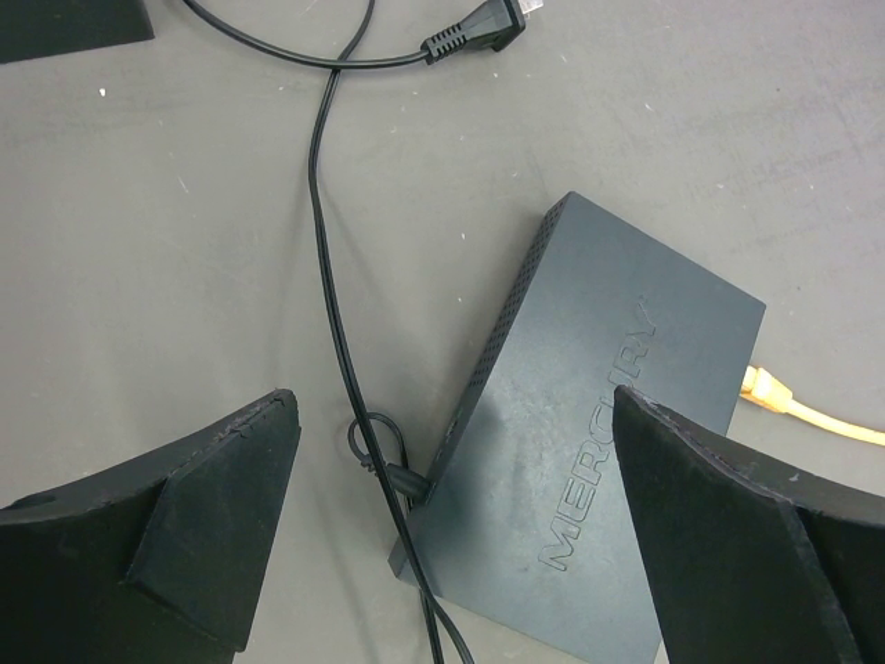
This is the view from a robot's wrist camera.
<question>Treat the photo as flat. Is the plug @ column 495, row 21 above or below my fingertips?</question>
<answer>In the photo, the plug @ column 495, row 21 is above the fingertips.</answer>
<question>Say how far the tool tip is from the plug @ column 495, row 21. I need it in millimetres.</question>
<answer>It measures 167 mm.</answer>
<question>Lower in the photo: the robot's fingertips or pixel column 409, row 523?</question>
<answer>Pixel column 409, row 523 is lower in the photo.</answer>
